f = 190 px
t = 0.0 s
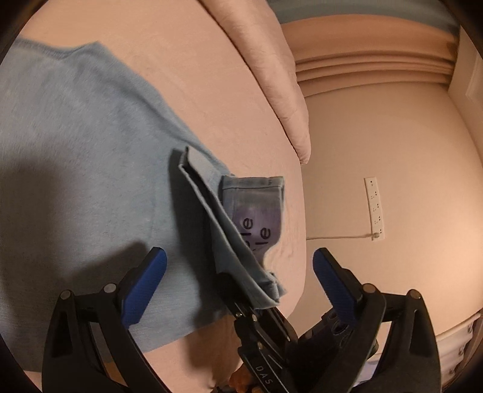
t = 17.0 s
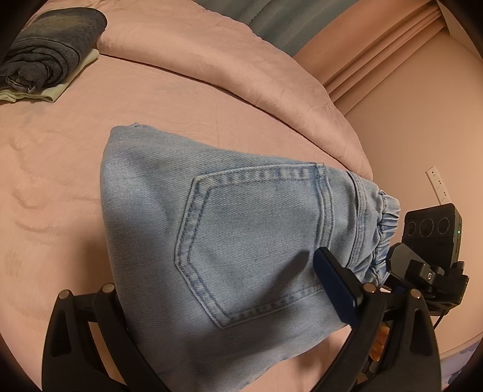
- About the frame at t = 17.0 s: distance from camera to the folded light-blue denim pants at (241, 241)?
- That's 8.8 cm.
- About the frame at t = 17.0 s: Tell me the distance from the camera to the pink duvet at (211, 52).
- I'd say 22.7 cm.
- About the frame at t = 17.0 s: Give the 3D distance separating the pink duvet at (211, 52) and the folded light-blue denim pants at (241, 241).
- It comes to 29.2 cm.
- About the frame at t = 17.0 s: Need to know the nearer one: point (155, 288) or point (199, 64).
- The nearer one is point (155, 288).
